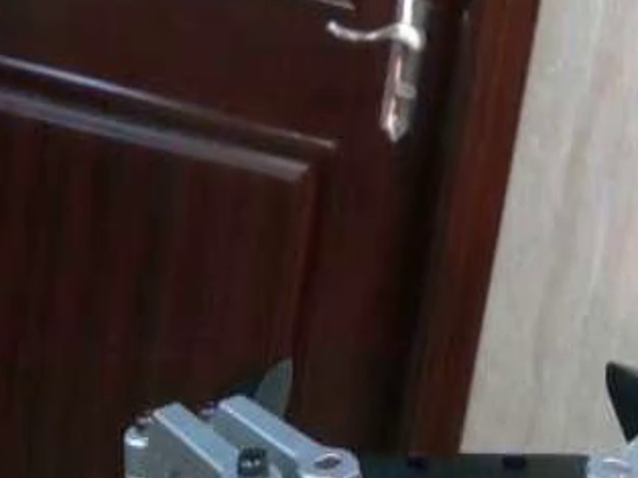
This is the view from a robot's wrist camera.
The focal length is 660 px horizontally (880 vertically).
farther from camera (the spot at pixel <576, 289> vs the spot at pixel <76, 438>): the spot at pixel <76, 438>
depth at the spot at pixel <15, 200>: 0.848 metres
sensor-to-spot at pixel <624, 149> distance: 0.753 metres
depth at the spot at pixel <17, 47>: 0.813 metres
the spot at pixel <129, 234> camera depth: 0.860 metres
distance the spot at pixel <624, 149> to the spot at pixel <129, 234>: 0.611 metres
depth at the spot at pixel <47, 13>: 0.805 metres
